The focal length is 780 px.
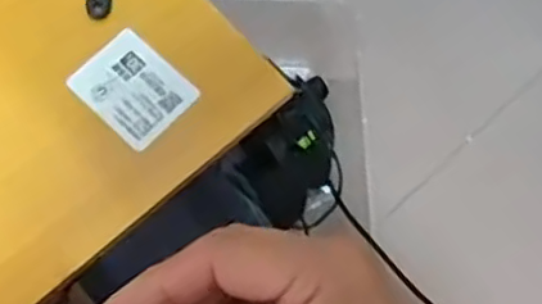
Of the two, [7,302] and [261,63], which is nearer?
[7,302]

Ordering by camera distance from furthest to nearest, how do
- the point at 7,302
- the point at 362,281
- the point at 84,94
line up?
1. the point at 84,94
2. the point at 7,302
3. the point at 362,281

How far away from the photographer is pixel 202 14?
44.0 centimetres

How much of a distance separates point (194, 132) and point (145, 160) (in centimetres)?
3.1

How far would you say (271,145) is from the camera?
869 mm

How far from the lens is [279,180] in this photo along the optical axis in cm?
88.0

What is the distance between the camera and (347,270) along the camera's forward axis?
243 millimetres

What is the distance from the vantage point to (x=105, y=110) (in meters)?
0.420

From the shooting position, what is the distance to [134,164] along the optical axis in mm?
413

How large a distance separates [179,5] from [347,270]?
24.2 centimetres

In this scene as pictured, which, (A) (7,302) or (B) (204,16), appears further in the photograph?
(B) (204,16)

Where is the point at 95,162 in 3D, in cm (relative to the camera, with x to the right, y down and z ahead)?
(-9.4, 0.6, 41.0)

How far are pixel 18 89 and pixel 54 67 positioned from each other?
0.076 ft

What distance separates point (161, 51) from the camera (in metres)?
0.432

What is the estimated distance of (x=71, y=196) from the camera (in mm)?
403

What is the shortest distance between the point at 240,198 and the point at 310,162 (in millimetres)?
373

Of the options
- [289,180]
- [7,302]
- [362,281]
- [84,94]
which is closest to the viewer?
[362,281]

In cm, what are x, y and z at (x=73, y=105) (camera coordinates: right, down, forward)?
(-10.8, -2.5, 41.8)

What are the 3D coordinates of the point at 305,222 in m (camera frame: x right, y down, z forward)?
(0.037, 0.078, 0.887)

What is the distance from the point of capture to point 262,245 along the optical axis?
0.251 metres

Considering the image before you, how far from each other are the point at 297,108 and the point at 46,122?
1.598ft

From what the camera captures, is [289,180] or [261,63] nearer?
[261,63]

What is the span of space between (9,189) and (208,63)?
0.127 metres
